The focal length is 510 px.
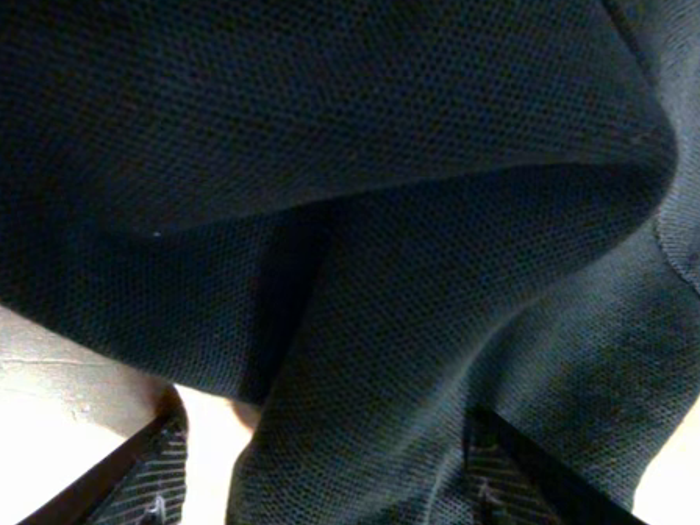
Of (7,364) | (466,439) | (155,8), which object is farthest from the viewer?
(466,439)

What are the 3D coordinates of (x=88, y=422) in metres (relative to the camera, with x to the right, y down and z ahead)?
(-0.046, 0.028, 0.086)

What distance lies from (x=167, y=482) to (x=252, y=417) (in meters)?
0.02

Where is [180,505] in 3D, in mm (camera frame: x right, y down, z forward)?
(-31, 45, 92)

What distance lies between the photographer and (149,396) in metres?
0.09

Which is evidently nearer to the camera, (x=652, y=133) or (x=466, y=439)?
(x=652, y=133)

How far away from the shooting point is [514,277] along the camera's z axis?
0.07 m

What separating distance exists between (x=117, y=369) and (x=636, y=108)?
0.278 feet

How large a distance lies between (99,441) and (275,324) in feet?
0.14

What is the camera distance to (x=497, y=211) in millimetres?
67

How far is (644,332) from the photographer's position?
0.12 metres

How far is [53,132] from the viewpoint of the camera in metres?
0.05

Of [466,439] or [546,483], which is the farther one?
[466,439]

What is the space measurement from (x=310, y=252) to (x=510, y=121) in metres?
0.03

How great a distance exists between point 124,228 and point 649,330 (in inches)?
4.51

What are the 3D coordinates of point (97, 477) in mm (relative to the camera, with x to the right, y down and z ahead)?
(-34, 29, 65)

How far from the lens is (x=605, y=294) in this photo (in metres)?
0.12

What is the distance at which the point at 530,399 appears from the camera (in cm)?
11.7

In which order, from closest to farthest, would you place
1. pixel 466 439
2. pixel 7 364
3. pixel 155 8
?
pixel 155 8 → pixel 7 364 → pixel 466 439

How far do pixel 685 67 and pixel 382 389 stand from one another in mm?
67

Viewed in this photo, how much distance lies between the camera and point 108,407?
0.282 ft

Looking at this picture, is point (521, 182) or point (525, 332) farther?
point (525, 332)

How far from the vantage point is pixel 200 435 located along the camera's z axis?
100 mm
